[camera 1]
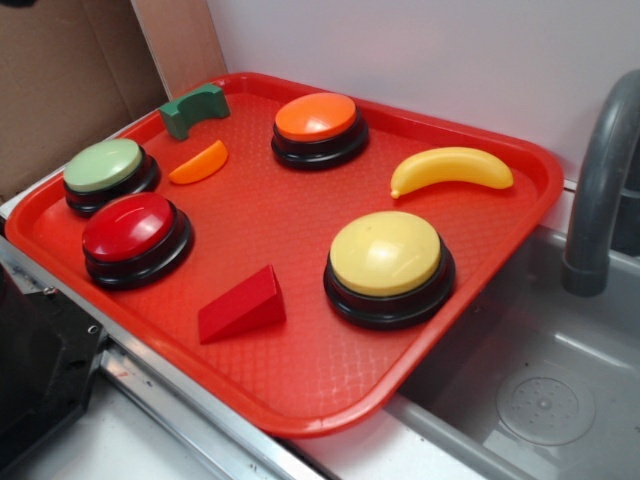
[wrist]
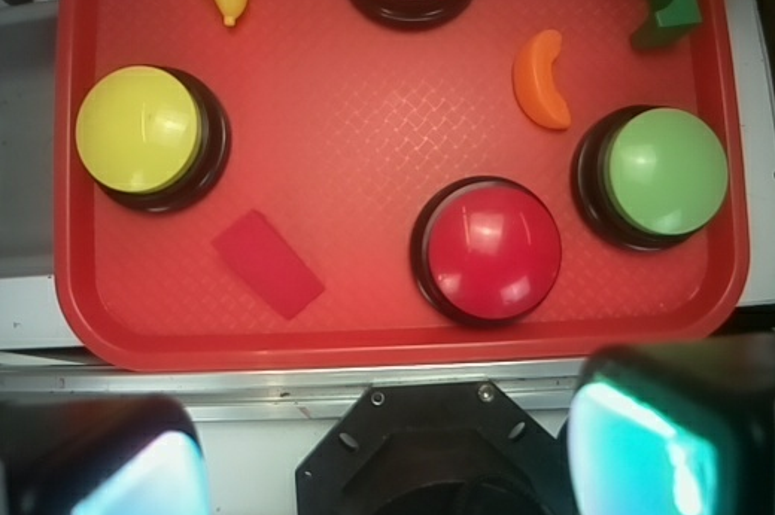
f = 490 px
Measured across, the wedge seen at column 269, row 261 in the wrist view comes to 0.032 meters.
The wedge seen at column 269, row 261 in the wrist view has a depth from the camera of 0.278 meters.
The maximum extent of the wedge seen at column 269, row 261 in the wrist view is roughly 0.063 meters.
